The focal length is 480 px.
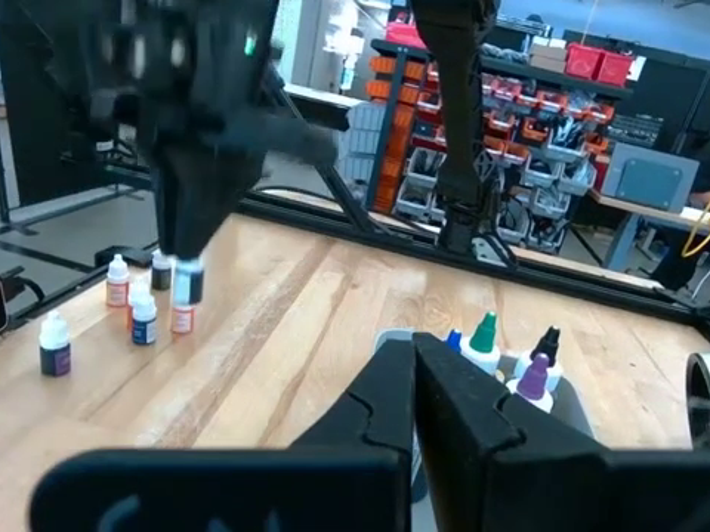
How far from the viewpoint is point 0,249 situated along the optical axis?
84.09 inches

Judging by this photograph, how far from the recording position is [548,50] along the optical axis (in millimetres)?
1945

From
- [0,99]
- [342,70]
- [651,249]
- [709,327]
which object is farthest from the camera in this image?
[342,70]

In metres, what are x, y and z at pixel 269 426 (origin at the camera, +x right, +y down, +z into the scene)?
(-0.061, 0.116, 0.347)

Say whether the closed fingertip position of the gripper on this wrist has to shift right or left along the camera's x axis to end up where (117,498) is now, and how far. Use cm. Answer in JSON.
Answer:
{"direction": "left", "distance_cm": 3.1}

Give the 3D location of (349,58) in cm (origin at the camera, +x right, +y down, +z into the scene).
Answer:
(-4.1, -171.4, 395.3)

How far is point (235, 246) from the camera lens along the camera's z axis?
0.629 meters

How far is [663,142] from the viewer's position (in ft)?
12.045

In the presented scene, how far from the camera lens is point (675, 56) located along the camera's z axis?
3520 mm

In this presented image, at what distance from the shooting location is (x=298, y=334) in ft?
1.525

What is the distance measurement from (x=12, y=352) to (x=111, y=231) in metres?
2.438

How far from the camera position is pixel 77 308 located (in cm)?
43.4

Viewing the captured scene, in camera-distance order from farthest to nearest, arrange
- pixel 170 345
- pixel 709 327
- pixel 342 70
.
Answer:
1. pixel 342 70
2. pixel 709 327
3. pixel 170 345

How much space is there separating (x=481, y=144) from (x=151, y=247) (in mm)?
434

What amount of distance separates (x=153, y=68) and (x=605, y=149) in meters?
2.230

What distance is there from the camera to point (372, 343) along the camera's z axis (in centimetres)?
47.6

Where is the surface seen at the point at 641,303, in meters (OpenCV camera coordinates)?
(0.419, 0.055, 0.689)

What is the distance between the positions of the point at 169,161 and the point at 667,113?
14.172ft

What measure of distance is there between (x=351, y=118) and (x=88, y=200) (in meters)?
1.641

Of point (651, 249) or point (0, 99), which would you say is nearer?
point (0, 99)

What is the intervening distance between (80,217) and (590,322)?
107.91 inches

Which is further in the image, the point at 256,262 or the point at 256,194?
the point at 256,194

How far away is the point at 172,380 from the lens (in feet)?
1.218

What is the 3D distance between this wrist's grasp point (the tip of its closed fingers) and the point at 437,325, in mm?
437

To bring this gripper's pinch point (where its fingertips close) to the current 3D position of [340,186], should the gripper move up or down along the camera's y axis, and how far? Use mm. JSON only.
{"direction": "up", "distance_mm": 135}

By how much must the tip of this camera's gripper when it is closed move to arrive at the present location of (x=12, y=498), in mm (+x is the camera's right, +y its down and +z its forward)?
(-198, 107, 151)

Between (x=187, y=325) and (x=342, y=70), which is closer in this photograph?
(x=187, y=325)
